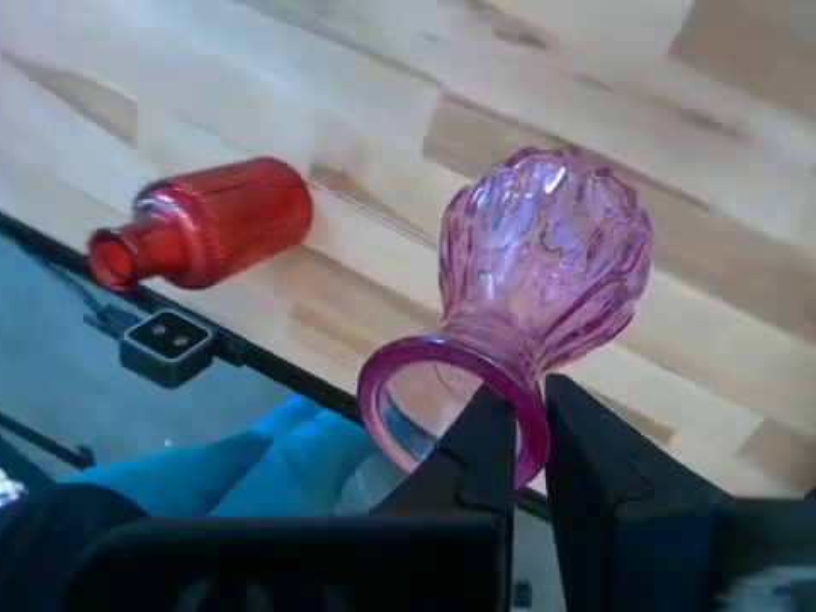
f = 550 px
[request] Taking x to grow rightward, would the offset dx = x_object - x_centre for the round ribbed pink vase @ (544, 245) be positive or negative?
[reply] positive
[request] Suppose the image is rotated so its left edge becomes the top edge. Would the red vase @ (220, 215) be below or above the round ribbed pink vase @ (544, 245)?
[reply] above
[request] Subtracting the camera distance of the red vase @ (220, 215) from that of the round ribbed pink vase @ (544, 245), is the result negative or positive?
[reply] negative
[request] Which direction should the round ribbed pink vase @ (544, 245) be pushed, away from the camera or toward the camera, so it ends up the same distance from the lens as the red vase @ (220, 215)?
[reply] away from the camera
